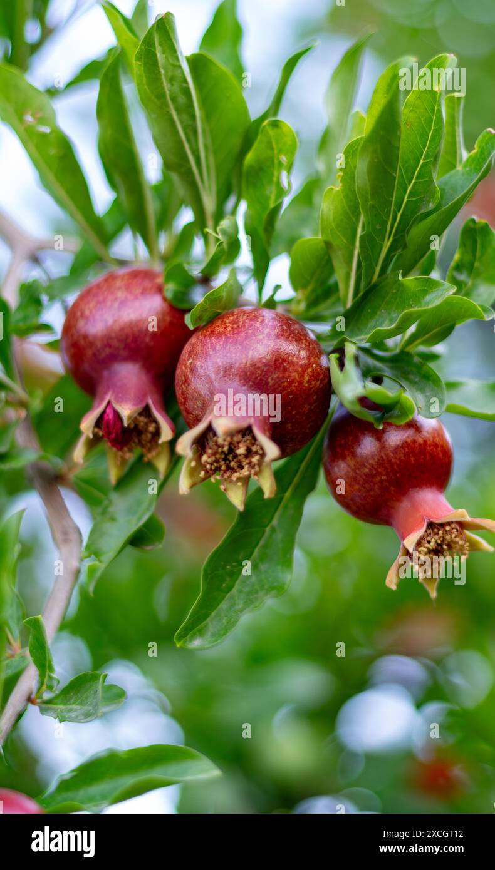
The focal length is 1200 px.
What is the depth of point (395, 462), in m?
0.342
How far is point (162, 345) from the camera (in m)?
0.365
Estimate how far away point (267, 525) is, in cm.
36.5
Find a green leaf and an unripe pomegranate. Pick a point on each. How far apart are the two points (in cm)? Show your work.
Green leaf: at (380, 169), depth ≈ 33.2 cm
Unripe pomegranate: at (125, 363), depth ≈ 36.3 cm
Offset in the image plane ≈ 9.0 cm
Depth offset = 36.3 - 33.2 = 3.1 cm
Straight-line distance = √(offset in the image plane² + depth offset²) = √(9.0² + 3.1²) = 9.5 cm
